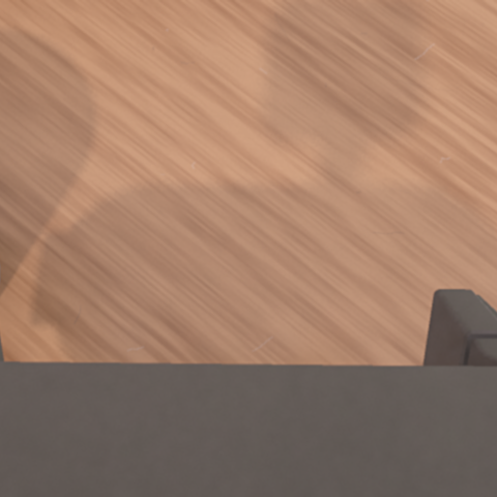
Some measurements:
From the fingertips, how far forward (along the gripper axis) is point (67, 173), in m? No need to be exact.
0.08 metres
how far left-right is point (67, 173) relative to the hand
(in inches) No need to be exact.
left 2 inches
